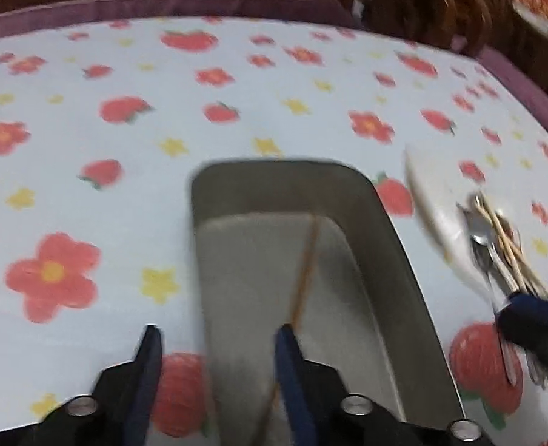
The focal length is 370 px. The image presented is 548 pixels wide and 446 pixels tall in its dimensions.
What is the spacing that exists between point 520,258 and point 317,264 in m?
0.208

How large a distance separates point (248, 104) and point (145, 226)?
7.48 inches

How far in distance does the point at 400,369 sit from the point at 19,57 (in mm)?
575

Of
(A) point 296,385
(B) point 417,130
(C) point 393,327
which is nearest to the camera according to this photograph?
(A) point 296,385

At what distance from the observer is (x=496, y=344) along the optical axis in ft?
0.803

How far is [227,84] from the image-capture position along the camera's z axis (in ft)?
1.309

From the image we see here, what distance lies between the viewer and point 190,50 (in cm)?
44.9

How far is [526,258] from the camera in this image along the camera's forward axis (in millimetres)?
316

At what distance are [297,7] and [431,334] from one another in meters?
1.074

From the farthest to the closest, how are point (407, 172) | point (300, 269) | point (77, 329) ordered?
point (407, 172), point (300, 269), point (77, 329)

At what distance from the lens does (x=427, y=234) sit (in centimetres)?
30.4

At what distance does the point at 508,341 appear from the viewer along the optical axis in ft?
0.431

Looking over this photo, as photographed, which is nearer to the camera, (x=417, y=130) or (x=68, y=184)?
(x=68, y=184)

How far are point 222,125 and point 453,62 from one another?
0.566 metres

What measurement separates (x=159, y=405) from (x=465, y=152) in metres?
0.422

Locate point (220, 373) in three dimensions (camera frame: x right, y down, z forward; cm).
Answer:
(-2.9, 8.4, 19.5)

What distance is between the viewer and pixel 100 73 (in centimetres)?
38.3

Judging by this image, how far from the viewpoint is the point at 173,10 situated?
0.851 m

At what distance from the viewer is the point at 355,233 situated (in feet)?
0.877

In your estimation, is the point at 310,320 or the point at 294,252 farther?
the point at 294,252

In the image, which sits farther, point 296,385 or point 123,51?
point 123,51

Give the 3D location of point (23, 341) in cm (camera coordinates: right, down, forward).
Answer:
(-15.0, 7.2, 18.0)

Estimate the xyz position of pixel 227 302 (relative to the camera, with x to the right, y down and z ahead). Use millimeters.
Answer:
(-29, 49, 225)
